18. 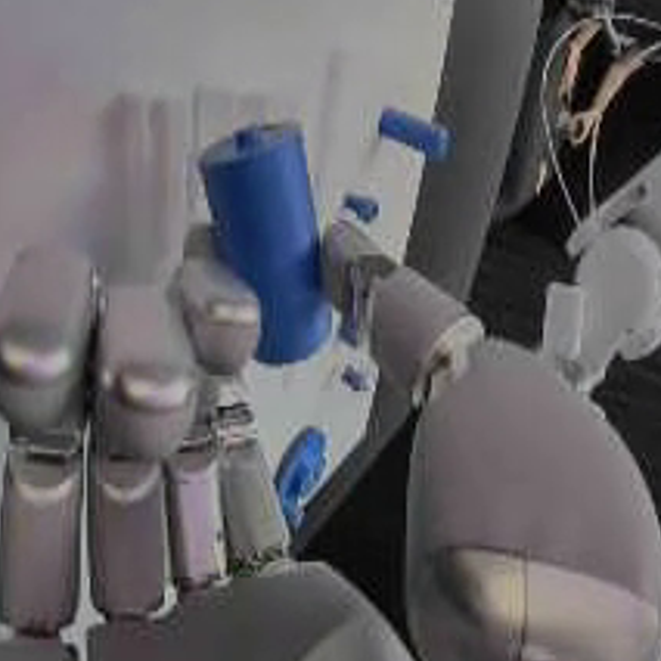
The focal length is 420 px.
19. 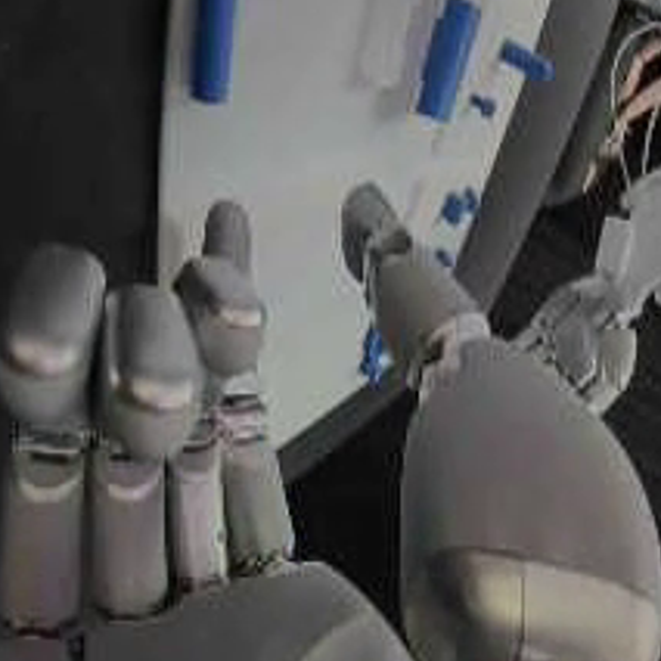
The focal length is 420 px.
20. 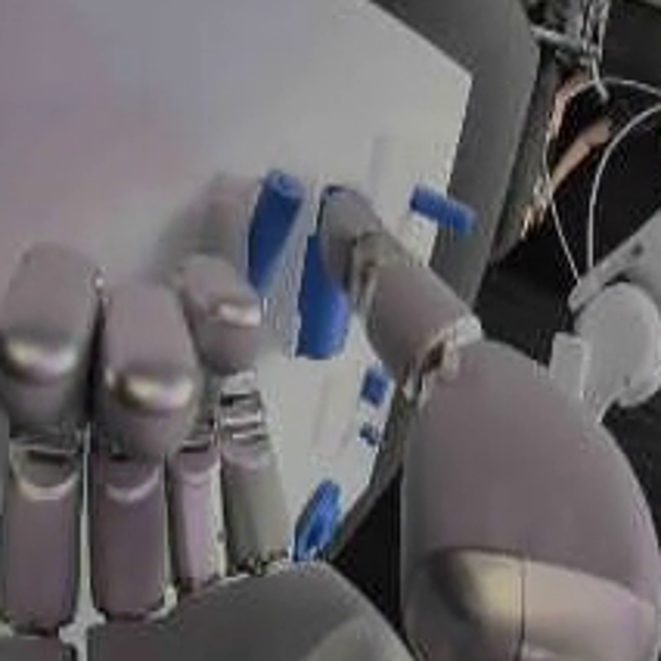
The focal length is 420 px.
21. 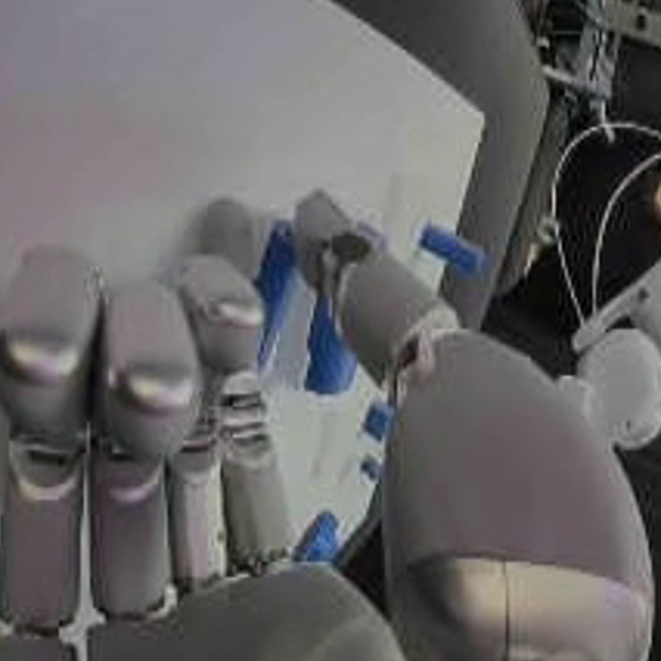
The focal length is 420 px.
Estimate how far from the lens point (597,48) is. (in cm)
Point (597,48) sits about 100.6 cm away.
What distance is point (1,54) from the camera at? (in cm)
I'd say 6.4 cm.
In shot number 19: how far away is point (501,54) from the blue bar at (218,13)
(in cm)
~27.6 cm
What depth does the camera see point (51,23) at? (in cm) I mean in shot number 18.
Approximately 9.1 cm.
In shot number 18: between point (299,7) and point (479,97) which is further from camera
That's point (479,97).
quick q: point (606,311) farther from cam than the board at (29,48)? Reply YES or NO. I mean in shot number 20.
YES.
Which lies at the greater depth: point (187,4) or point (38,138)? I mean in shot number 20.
The farther one is point (187,4).
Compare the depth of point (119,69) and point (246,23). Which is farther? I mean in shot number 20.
Point (246,23).
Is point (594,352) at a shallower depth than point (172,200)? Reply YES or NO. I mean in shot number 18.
NO.
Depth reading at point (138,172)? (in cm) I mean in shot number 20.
It's about 11.0 cm away.
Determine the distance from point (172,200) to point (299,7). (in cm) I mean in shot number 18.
Around 9.3 cm, point to point.
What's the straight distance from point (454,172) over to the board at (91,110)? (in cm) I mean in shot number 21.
Estimated: 28.0 cm.
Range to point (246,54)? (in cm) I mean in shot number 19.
15.7 cm.
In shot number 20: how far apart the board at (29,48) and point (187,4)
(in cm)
My estimate is 4.8 cm.
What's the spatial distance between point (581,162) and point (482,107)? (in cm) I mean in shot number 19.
Roughly 148.6 cm in a straight line.
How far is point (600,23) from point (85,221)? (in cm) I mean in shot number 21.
Roughly 137.2 cm.
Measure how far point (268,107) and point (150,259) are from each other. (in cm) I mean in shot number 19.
They're about 7.8 cm apart.
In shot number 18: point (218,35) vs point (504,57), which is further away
It's point (504,57).
